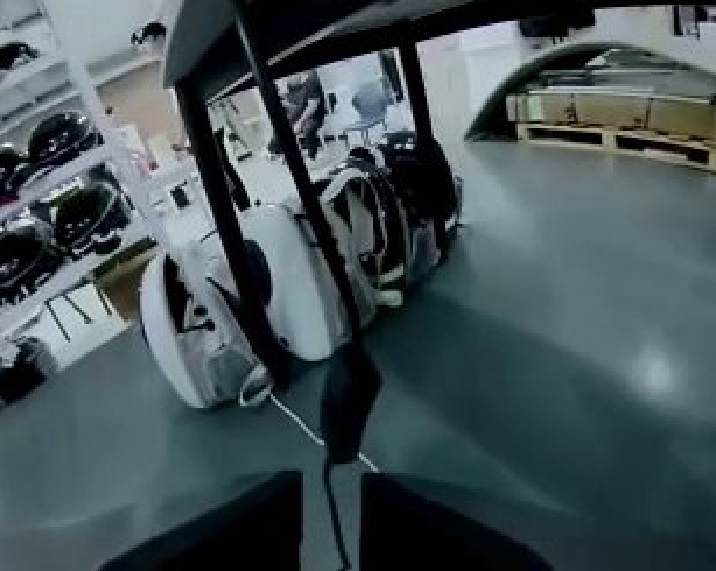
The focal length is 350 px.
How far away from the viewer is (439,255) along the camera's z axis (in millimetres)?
1148

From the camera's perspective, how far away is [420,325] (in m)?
0.958

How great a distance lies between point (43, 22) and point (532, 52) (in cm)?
326.9

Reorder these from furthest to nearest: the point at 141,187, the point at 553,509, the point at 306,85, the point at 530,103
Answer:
the point at 306,85
the point at 530,103
the point at 141,187
the point at 553,509

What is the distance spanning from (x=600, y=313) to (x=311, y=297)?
730 mm

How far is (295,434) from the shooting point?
756 millimetres

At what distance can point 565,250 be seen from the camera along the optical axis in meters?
1.066

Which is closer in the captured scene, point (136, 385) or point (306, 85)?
point (136, 385)

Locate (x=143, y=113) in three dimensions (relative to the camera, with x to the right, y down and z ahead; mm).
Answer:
(-3614, -3029, 5125)

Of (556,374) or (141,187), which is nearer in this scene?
(556,374)

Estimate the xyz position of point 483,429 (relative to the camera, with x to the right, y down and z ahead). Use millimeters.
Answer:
(253, 283, 653)

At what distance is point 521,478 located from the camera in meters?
0.551

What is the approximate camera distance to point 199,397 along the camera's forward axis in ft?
2.707

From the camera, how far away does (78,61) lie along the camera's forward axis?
98.2cm

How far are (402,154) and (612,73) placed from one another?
1.486m

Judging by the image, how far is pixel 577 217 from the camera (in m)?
1.208

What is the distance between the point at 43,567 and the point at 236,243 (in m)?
0.945

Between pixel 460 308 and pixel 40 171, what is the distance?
1556 mm

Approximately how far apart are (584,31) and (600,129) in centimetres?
129.7

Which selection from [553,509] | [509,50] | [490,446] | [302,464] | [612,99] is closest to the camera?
[553,509]

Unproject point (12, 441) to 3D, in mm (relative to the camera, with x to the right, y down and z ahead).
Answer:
(-1327, 598, 926)

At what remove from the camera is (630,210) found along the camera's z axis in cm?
116.1

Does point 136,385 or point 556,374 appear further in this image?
point 136,385
